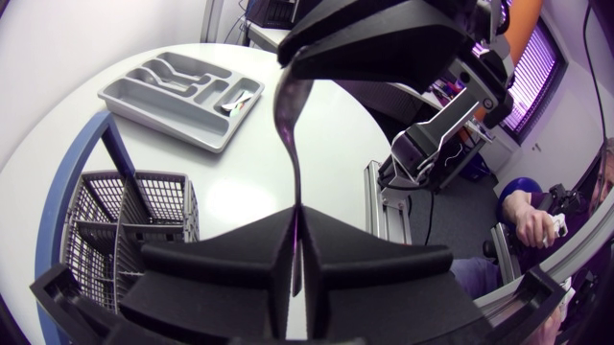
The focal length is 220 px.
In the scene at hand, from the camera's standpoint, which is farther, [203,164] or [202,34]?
[202,34]

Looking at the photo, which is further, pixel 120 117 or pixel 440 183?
pixel 440 183

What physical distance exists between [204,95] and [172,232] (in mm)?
373

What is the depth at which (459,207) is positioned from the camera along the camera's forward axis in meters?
1.695

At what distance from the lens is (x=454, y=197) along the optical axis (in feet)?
5.802

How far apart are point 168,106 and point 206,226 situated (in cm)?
29.4

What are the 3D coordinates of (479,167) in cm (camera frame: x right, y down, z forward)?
(225.7, 13.5, 201.4)

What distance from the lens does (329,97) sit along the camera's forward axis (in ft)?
2.301

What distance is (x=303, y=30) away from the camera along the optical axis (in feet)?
0.243

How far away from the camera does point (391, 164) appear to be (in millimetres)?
393

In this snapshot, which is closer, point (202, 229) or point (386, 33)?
point (386, 33)

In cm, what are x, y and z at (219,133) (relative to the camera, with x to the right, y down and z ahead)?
(-16.4, -4.7, 43.0)

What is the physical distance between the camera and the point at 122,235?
0.151 m

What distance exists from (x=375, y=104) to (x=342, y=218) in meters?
2.051

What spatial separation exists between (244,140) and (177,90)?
22.6 centimetres

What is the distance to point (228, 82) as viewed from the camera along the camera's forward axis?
508 millimetres

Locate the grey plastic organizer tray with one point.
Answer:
[163,120]

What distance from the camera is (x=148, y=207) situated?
9.06 inches
